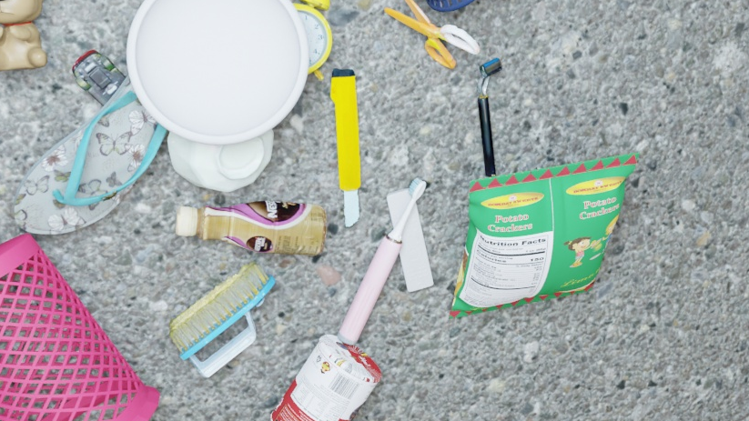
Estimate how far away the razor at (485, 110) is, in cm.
99.7
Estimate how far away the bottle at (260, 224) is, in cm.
94.6
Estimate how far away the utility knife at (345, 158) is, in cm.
96.9
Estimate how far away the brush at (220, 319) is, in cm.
96.9
